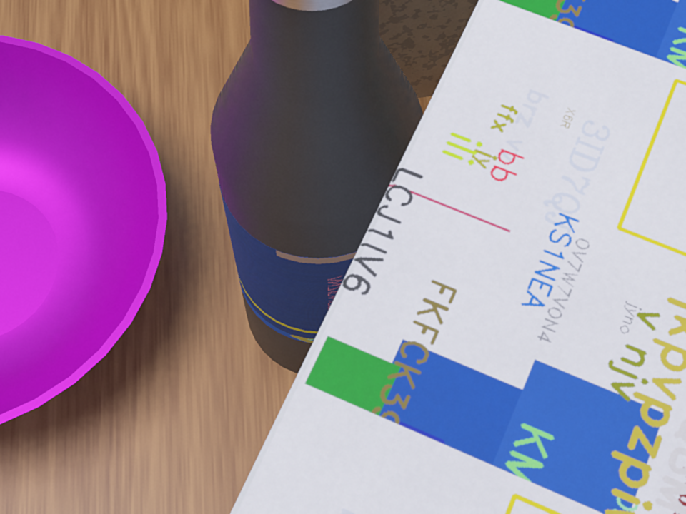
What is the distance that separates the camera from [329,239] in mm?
317

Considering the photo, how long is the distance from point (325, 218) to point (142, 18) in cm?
23.0

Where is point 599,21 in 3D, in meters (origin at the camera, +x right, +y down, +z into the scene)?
(0.037, -0.034, 0.166)

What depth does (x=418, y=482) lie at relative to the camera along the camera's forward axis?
13.9cm

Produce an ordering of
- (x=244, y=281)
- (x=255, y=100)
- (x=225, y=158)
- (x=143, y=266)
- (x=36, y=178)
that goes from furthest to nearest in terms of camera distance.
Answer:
(x=36, y=178) > (x=143, y=266) > (x=244, y=281) > (x=225, y=158) > (x=255, y=100)

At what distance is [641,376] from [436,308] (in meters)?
0.027

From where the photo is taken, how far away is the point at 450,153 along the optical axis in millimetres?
157

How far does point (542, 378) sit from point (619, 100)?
1.69 inches

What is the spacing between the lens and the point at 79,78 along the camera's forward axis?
440 mm

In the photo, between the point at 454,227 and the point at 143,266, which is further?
the point at 143,266

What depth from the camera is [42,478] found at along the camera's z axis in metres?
0.419

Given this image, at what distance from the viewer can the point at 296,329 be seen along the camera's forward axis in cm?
38.8

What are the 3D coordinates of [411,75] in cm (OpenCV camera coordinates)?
(2.8, -7.4, 46.6)

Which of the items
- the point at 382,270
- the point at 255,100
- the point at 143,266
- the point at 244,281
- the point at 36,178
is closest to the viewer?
the point at 382,270

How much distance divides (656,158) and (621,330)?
26 millimetres

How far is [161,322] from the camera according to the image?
44.3cm

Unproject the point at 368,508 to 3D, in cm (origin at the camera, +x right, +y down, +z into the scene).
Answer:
(0.3, 3.0, 13.8)

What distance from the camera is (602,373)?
145mm

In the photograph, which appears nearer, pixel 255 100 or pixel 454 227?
pixel 454 227

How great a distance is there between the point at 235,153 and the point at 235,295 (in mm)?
151

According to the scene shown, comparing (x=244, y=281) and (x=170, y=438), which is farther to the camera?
(x=170, y=438)

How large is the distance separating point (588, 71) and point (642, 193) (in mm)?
20

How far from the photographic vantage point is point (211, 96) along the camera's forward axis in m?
0.483
